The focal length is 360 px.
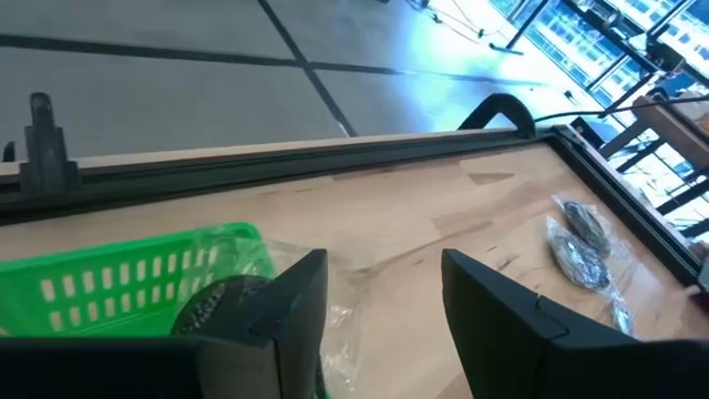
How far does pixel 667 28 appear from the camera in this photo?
337.4cm

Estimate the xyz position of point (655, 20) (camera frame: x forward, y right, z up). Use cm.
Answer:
(341.8, 287.2, 175.5)

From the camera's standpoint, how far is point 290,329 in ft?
0.21

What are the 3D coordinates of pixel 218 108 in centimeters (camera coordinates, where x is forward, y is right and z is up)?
(160.6, -62.0, 42.6)

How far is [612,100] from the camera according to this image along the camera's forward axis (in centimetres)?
377.4

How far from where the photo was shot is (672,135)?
1516 mm

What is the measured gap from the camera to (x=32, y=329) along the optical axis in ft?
0.53

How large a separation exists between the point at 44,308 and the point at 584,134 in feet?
8.31

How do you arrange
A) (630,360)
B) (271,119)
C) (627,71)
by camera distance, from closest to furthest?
(630,360)
(271,119)
(627,71)

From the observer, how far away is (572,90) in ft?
13.32

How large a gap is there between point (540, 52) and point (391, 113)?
3.02 metres

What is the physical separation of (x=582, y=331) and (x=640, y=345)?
0.02 meters

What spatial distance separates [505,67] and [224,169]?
4.40 m

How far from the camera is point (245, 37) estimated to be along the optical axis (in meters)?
2.07

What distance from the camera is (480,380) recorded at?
0.08m

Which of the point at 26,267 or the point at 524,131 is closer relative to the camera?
the point at 26,267

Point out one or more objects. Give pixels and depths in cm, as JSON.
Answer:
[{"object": "green tray", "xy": [134, 276], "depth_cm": 17.7}]

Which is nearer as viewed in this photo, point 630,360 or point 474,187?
point 630,360
